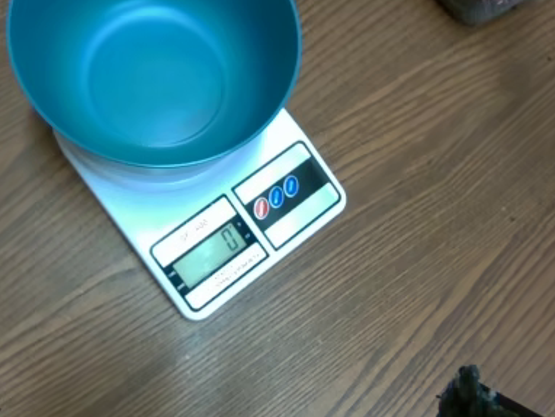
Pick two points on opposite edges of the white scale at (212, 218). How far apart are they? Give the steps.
Physical span ≈ 14.9 cm
Opposite edges: (123, 232), (287, 113)
Span in the image = √((287 − 123)² + (232 − 113)²) = 203 px
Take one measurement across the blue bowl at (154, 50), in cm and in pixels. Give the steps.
Physical span ≈ 15.8 cm
Opposite edges: (15, 68), (298, 68)
Span in the image = 298 − 15 = 283 px
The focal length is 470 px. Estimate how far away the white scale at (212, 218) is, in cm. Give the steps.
Distance = focal length × physical span ÷ span in the image = 470 × 14.9 ÷ 203 = 34.5 cm
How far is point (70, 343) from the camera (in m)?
0.322
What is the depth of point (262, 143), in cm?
34.6
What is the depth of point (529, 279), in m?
0.380
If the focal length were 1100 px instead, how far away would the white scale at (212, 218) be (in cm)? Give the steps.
Distance = focal length × physical span ÷ span in the image = 1100 × 14.9 ÷ 203 = 80.7 cm
